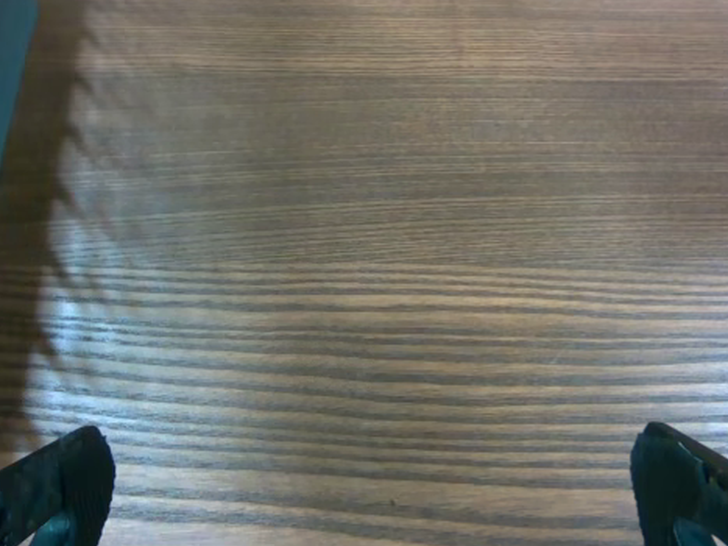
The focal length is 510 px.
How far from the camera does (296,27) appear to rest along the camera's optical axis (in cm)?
30.4

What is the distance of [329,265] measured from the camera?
234mm

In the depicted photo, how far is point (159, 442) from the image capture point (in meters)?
0.20

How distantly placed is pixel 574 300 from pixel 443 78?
146mm

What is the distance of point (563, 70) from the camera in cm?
29.1

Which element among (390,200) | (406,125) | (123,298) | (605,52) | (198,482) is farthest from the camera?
(605,52)

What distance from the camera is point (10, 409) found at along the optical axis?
0.669 feet

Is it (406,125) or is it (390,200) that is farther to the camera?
(406,125)

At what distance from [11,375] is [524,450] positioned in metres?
0.21

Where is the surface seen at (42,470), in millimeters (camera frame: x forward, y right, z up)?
(76, -48, -29)

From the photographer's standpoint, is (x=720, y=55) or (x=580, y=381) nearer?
(x=580, y=381)

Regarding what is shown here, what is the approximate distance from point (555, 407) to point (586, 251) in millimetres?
78

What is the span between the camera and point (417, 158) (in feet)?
0.86

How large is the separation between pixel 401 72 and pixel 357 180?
80 mm

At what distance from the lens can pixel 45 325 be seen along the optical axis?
0.22 metres

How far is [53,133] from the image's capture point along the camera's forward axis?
26.4 cm

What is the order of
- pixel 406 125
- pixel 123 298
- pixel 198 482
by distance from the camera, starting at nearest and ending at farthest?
pixel 198 482, pixel 123 298, pixel 406 125

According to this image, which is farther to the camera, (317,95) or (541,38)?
(541,38)

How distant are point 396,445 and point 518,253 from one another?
0.10 metres

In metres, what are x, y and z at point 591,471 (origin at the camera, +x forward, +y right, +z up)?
(0.197, 0.090, -0.079)

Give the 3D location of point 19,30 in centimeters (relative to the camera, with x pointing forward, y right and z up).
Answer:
(27.2, -18.4, 12.9)

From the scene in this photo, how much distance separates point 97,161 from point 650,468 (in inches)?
10.51

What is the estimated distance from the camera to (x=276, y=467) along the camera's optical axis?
0.20m
